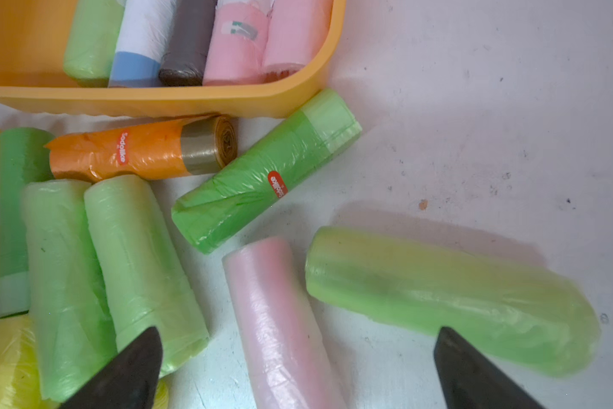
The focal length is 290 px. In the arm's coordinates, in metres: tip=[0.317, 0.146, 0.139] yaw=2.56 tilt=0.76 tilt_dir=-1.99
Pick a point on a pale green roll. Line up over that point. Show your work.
Pale green roll: pixel (150, 295)
Where the gripper would land: (324, 303)
Error right in the picture ≈ -0.116 m
Error up in the picture ≈ 0.007 m
Picture right, in the arm's axes = (cos(yaw), sin(yaw)) = (cos(2.56), sin(2.56)) = (-0.836, 0.549)
Picture up, in the arm's axes = (-sin(yaw), cos(yaw)) = (-0.549, -0.836)
Move = error right × picture right + error up × picture up = -0.116 × (-0.836, 0.549) + 0.007 × (-0.549, -0.836) = (0.093, -0.070) m
Goal = tip + move = (0.317, 0.146) + (0.093, -0.070) = (0.410, 0.076) m
Length of the move = √(0.093² + (-0.070)²) = 0.116 m
Already lined up (within 0.02 m)? 0.116 ≥ 0.02, so no
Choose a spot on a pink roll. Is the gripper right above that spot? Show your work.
Pink roll: pixel (298, 396)
Where the gripper would land: (324, 303)
Error right in the picture ≈ -0.013 m
Error up in the picture ≈ -0.046 m
Picture right, in the arm's axes = (cos(yaw), sin(yaw)) = (cos(2.56), sin(2.56)) = (-0.836, 0.549)
Picture up, in the arm's axes = (-sin(yaw), cos(yaw)) = (-0.549, -0.836)
Move = error right × picture right + error up × picture up = -0.013 × (-0.836, 0.549) + (-0.046) × (-0.549, -0.836) = (0.036, 0.031) m
Goal = tip + move = (0.317, 0.146) + (0.036, 0.031) = (0.353, 0.177) m
Length of the move = √(0.036² + 0.031²) = 0.048 m
Lined up (within 0.02 m)? 0.048 ≥ 0.02, so no
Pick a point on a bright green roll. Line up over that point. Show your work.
Bright green roll: pixel (517, 309)
Where the gripper would land: (324, 303)
Error right in the picture ≈ 0.111 m
Error up in the picture ≈ 0.004 m
Picture right, in the arm's axes = (cos(yaw), sin(yaw)) = (cos(2.56), sin(2.56)) = (-0.836, 0.549)
Picture up, in the arm's axes = (-sin(yaw), cos(yaw)) = (-0.549, -0.836)
Move = error right × picture right + error up × picture up = 0.111 × (-0.836, 0.549) + 0.004 × (-0.549, -0.836) = (-0.095, 0.058) m
Goal = tip + move = (0.317, 0.146) + (-0.095, 0.058) = (0.222, 0.204) m
Length of the move = √((-0.095)² + 0.058²) = 0.111 m
Already lined up (within 0.02 m)? 0.111 ≥ 0.02, so no
